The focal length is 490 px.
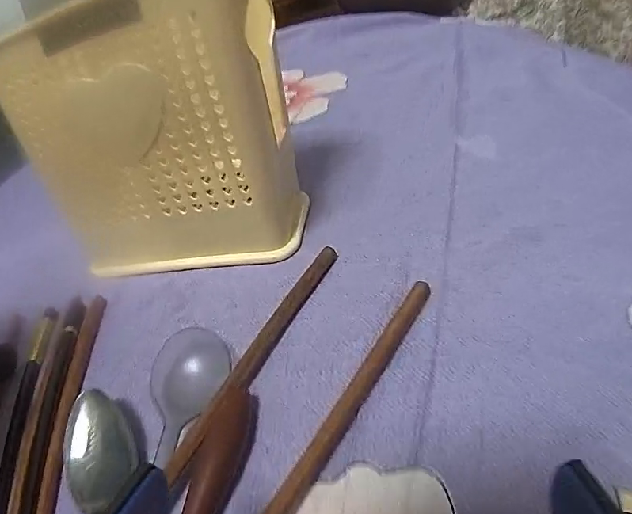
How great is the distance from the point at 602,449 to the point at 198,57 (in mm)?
213

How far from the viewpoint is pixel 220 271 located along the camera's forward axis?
253mm

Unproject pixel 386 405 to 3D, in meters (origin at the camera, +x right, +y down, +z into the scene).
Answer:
(0.026, 0.055, 0.173)

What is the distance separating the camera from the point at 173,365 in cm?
19.1

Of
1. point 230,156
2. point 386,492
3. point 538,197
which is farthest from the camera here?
point 538,197

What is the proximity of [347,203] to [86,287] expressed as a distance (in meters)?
0.16

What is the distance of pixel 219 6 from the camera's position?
0.17 metres

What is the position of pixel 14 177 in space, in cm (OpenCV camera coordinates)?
(-33.3, -10.0, 46.2)

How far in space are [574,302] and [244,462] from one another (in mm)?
154

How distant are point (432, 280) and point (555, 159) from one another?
0.14 m

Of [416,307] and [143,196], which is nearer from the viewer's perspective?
[416,307]

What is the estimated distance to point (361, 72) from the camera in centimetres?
44.6

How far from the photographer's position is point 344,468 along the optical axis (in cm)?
15.6

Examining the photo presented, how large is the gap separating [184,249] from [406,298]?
0.12m

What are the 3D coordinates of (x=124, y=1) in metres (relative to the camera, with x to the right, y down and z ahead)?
(-0.077, -0.104, 0.166)

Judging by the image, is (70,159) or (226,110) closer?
(226,110)

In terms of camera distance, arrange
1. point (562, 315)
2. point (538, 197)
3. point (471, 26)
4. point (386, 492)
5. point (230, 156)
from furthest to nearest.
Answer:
point (471, 26) > point (538, 197) > point (230, 156) > point (562, 315) > point (386, 492)

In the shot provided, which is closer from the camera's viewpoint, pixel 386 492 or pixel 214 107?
pixel 386 492

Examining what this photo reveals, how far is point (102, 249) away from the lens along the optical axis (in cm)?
26.3

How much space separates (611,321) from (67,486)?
24.0 cm

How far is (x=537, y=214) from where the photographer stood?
24.3 centimetres

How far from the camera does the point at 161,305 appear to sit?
24.3 cm

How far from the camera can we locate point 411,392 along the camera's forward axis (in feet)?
0.58
